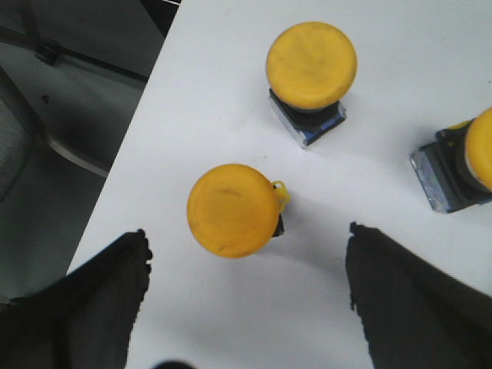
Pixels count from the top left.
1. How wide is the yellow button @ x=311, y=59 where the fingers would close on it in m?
0.037
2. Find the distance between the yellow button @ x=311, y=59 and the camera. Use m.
0.159
